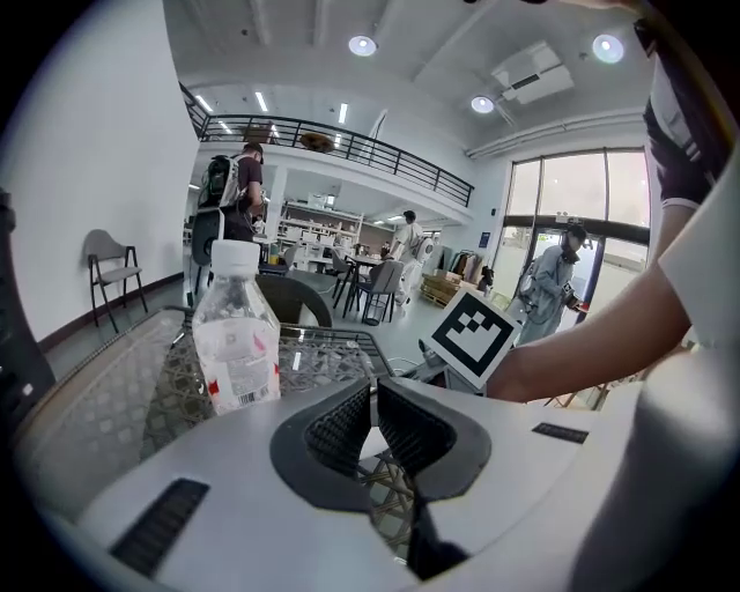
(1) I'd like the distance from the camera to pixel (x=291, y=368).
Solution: 0.31 m
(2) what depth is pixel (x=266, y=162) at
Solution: 2.72 m
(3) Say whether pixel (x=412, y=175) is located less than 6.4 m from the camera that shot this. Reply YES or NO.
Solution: YES
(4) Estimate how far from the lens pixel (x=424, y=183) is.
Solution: 4.04 m
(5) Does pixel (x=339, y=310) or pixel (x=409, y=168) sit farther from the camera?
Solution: pixel (x=409, y=168)
